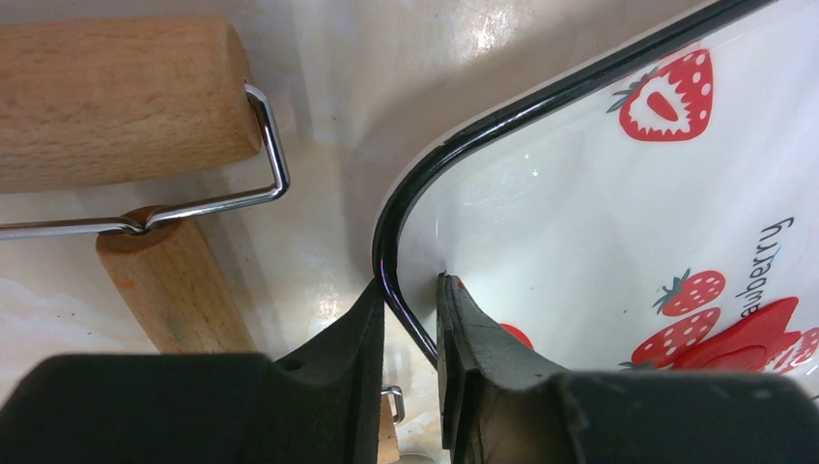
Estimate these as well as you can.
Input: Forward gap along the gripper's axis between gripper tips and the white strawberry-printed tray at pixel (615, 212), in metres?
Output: 0.023 m
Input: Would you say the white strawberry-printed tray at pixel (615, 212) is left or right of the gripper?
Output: right
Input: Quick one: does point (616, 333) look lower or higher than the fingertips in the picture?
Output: lower
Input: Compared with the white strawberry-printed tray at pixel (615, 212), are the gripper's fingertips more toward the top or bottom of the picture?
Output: bottom
